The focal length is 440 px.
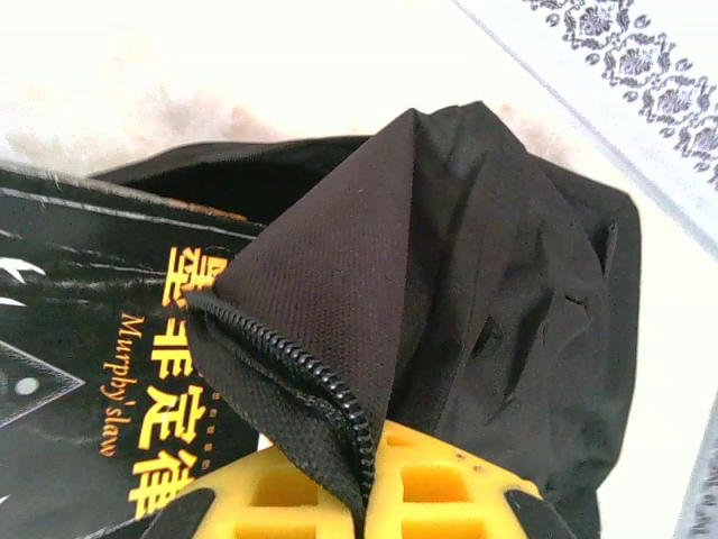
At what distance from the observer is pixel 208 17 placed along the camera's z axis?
378 millimetres

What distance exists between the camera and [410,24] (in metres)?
0.445

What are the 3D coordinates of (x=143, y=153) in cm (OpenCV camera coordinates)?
(-17.0, -9.5, 34.5)

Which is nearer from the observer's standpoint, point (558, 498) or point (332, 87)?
point (558, 498)

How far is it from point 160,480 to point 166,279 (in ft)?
0.279

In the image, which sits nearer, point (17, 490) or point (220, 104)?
point (17, 490)

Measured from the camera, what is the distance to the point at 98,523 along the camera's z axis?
0.557 feet

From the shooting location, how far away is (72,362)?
0.162 meters

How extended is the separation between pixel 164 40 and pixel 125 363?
0.305 meters

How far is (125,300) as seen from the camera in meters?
0.173

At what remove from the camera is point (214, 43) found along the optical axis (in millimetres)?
377

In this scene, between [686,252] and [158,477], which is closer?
[158,477]

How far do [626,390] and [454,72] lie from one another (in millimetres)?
340

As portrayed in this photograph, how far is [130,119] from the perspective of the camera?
13.63 inches

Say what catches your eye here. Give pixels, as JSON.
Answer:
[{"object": "black fabric backpack", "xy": [505, 282]}]

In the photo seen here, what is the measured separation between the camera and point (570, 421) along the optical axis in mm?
339

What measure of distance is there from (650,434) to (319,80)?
1.634 feet

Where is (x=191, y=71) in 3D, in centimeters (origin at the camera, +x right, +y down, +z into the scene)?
(-14.1, -17.0, 36.7)
